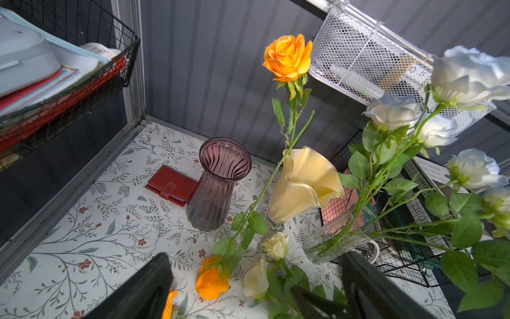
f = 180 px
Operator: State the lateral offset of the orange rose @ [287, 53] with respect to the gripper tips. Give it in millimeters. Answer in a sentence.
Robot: For the fingers to line up with the orange rose @ [287, 53], the hand should shift 43 mm right.
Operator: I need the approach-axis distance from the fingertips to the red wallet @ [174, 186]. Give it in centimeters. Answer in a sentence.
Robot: Counting only the direction the gripper points, the red wallet @ [174, 186] is ahead of the jaw tips by 32 cm.
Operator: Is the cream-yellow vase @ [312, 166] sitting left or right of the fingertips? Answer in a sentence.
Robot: Measured against the claw, the cream-yellow vase @ [312, 166] lies right.
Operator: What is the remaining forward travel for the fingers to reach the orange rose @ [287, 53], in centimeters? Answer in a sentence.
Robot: Measured along the approach axis, the fingertips are short of the orange rose @ [287, 53] by 20 cm.
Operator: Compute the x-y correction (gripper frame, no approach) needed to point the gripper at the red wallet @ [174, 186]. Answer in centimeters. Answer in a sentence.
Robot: The in-plane displacement from the gripper axis to the red wallet @ [174, 186] amounts to 20 cm left and 18 cm down.
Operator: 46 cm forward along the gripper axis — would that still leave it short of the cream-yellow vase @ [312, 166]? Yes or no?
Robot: No.
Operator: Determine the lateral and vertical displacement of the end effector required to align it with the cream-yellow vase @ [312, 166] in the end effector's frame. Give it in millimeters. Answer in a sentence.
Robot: Aligning the claw with the cream-yellow vase @ [312, 166] in gripper coordinates takes 140 mm right and 122 mm down.
